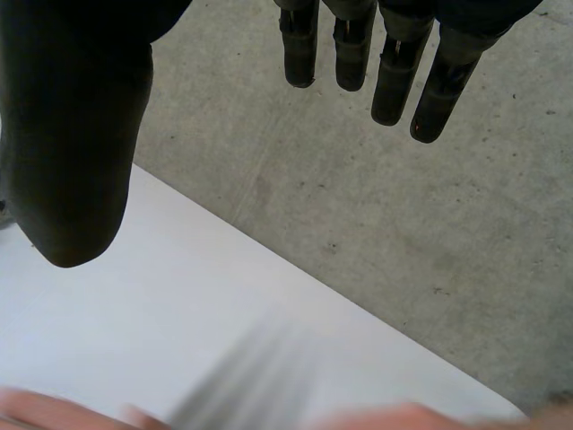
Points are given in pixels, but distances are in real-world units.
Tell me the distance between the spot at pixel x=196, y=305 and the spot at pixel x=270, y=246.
The Euclidean distance from the spot at pixel x=196, y=305 to the spot at pixel x=270, y=246 measures 26.1 cm.
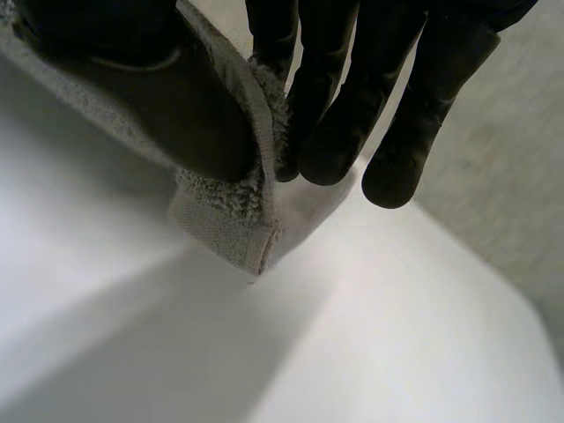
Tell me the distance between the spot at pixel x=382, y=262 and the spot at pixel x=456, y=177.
The Euclidean distance from the spot at pixel x=382, y=262 to the spot at pixel x=456, y=177 measures 32.0 cm.
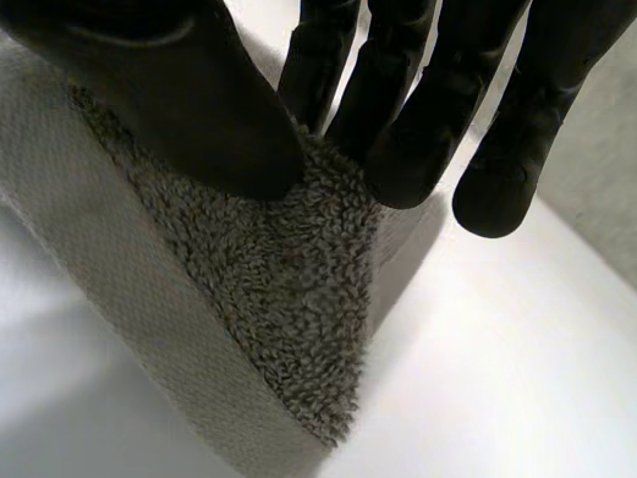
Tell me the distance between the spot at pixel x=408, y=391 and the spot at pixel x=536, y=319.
The Euclidean distance from the spot at pixel x=408, y=391 to the spot at pixel x=536, y=319 measures 16.3 cm.
